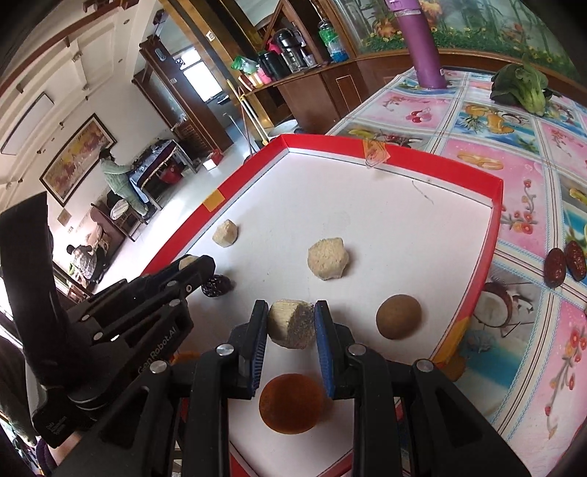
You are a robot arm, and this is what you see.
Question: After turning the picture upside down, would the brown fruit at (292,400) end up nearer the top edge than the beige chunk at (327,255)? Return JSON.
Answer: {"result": "yes"}

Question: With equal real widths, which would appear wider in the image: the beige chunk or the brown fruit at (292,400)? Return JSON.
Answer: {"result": "the brown fruit"}

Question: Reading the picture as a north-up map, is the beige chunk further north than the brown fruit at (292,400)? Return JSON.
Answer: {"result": "yes"}

